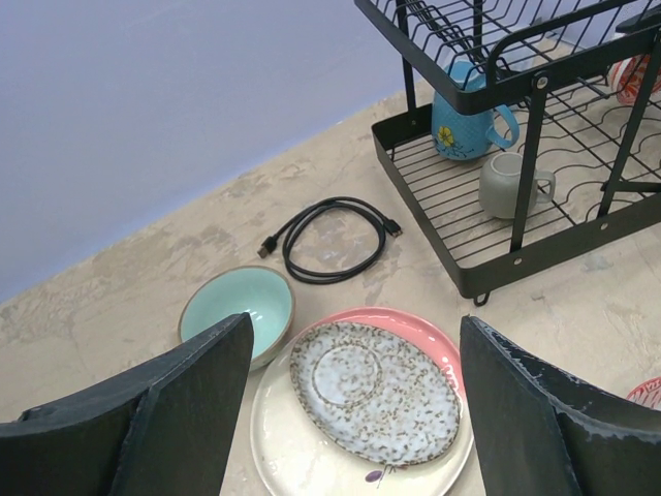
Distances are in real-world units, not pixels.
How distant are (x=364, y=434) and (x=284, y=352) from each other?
0.389 feet

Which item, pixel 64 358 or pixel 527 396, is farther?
pixel 64 358

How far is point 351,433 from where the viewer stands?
0.390 meters

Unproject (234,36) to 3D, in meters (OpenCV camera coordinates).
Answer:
(-0.126, -0.281, 0.609)

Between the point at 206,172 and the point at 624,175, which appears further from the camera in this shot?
the point at 206,172

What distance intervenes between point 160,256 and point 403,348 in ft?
1.215

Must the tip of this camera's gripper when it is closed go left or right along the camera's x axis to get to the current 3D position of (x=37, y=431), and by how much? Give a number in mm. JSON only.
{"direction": "left", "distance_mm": 46}

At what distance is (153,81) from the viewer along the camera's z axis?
1.956 feet

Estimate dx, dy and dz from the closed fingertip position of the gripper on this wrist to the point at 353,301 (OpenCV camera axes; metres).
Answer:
(0.019, 0.035, 0.354)

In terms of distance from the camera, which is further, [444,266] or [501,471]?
[444,266]

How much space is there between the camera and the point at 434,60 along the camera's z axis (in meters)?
0.315

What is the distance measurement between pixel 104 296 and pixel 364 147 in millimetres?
412

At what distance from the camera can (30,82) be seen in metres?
0.541

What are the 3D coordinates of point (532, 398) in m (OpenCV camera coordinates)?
(0.036, 0.027, 0.076)

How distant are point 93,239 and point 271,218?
264 mm

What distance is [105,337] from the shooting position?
55.8 centimetres

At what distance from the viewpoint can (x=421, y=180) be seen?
59.2 cm

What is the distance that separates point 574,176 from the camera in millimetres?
513

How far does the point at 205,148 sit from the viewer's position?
677mm

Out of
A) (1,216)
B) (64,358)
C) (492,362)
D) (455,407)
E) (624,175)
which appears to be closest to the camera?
(492,362)

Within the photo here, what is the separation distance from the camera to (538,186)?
0.514 metres

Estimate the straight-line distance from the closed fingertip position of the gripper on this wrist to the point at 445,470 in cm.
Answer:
27.6

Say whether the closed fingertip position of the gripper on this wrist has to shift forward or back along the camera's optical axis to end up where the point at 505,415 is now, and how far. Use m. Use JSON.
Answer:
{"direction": "back", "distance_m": 0.057}

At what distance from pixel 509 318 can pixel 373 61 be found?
1.590 feet

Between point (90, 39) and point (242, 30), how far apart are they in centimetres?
17.9

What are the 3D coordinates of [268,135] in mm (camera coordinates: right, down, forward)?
(-96, -175, 712)

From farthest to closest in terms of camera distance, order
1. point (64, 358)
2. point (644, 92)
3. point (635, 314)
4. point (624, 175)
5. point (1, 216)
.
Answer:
point (1, 216), point (64, 358), point (624, 175), point (635, 314), point (644, 92)
